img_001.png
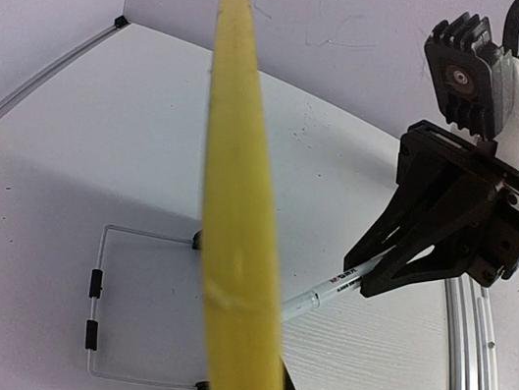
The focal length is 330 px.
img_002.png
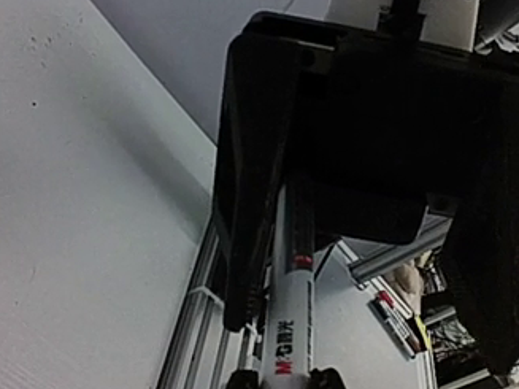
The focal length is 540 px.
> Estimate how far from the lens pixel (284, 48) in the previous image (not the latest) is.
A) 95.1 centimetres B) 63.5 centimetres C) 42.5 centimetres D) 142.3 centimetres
B
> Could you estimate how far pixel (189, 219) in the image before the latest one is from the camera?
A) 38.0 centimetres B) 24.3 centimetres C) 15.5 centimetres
A
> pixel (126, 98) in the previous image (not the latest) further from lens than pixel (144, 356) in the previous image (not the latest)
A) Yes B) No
A
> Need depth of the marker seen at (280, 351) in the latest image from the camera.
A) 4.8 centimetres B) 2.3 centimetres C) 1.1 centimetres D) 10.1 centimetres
D
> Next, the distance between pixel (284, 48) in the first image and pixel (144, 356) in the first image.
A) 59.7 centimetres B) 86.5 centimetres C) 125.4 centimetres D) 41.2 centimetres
A
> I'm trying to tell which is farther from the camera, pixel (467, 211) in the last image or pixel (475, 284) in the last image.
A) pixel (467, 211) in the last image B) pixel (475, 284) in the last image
A
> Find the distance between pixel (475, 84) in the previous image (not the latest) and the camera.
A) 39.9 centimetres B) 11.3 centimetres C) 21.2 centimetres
B
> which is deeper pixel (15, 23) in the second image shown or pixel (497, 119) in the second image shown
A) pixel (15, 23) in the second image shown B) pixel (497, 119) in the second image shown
A
